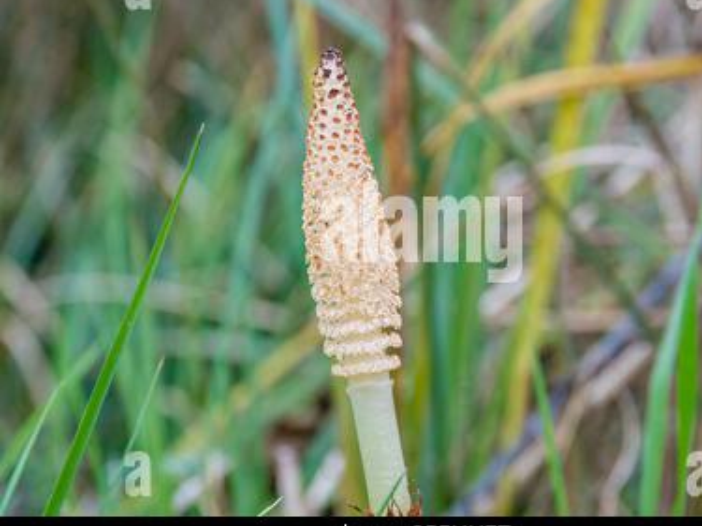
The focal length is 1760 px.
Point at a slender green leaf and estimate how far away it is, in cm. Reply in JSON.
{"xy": [115, 349], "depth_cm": 33.0}
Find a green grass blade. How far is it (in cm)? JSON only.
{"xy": [687, 289], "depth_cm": 39.1}
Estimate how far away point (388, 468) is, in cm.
31.1
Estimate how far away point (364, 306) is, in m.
0.298
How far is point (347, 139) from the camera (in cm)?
28.5
